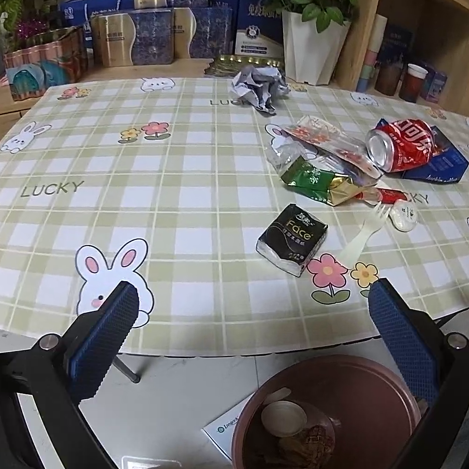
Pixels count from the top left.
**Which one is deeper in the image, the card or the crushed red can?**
the card

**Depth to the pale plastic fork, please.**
approx. 297 mm

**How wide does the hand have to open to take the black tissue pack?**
approx. 50 mm

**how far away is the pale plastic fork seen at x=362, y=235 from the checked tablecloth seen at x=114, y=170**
approx. 307 mm

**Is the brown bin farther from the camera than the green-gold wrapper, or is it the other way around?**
the brown bin

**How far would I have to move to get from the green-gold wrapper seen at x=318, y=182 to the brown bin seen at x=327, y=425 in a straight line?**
approx. 498 mm

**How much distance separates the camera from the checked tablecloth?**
approx. 331 mm

